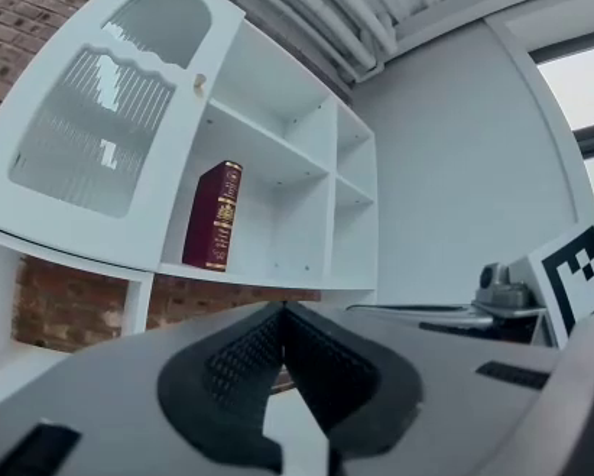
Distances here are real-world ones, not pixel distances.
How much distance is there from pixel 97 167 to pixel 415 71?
1664 millimetres

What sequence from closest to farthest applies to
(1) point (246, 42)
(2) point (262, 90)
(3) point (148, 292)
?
1. (3) point (148, 292)
2. (1) point (246, 42)
3. (2) point (262, 90)

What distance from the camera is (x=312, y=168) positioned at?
592mm

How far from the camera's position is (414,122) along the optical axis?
1071 mm

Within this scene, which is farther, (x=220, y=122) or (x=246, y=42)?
(x=246, y=42)

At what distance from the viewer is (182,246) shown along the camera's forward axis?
1.779 ft

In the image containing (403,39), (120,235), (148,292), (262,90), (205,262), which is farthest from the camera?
(403,39)

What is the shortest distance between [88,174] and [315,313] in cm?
33.1

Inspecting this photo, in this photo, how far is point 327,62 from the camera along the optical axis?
1224mm

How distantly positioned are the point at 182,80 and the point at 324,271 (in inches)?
20.93

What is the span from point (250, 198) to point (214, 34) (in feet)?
1.572

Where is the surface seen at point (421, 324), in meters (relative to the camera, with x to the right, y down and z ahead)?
(0.071, 0.052, 0.117)

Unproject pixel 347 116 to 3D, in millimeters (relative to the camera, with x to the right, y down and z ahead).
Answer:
(202, -461, 745)

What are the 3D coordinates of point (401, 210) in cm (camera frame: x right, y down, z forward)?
(54.8, -13.1, 108.7)

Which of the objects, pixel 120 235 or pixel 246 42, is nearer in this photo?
pixel 120 235

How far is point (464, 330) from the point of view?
0.105 metres

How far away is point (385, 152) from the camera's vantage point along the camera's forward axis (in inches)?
46.75

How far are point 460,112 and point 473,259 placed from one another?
0.758 metres

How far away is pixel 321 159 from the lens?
640mm

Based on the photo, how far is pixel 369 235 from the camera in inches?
31.42

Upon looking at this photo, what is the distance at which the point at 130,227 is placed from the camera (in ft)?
0.836

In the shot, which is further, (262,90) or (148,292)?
(262,90)

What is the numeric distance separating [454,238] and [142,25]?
1275 millimetres
